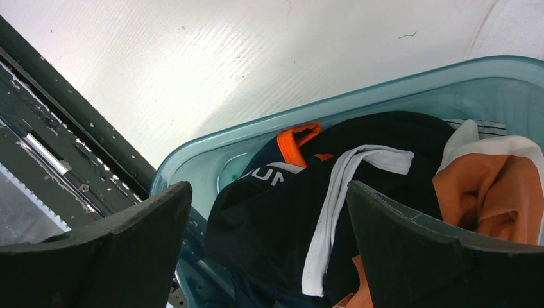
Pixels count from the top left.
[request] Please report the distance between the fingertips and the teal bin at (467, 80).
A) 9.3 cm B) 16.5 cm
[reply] B) 16.5 cm
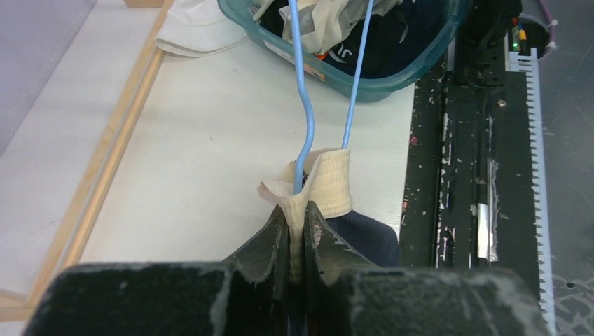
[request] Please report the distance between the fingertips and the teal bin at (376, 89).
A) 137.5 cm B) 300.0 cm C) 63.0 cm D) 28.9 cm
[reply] D) 28.9 cm
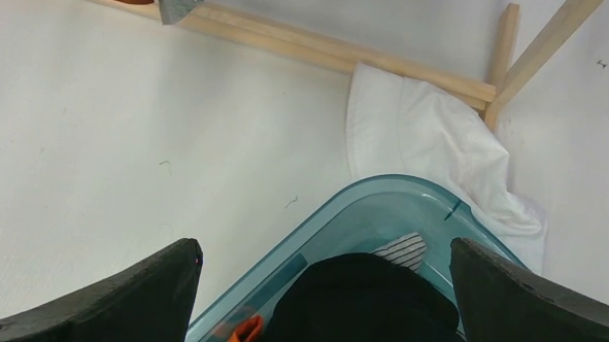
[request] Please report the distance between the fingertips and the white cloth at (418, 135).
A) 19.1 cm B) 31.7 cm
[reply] B) 31.7 cm
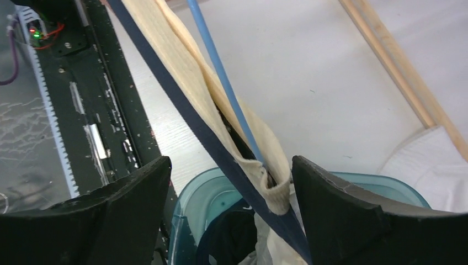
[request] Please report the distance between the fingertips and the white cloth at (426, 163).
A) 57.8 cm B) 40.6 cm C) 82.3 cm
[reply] B) 40.6 cm
